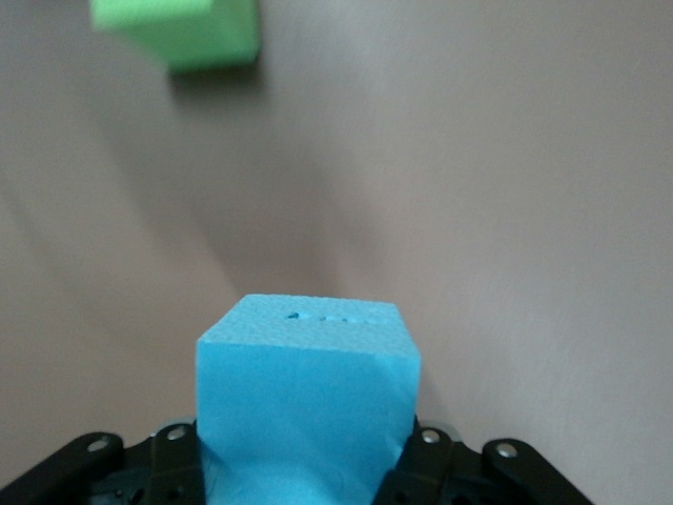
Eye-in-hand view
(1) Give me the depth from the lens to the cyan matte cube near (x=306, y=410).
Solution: roughly 10.6 cm
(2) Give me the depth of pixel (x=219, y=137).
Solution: roughly 25.1 cm
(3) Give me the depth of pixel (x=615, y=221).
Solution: roughly 22.6 cm
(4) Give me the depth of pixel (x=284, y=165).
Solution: roughly 24.7 cm
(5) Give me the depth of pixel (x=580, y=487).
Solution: roughly 24.6 cm
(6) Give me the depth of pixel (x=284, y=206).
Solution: roughly 25.0 cm
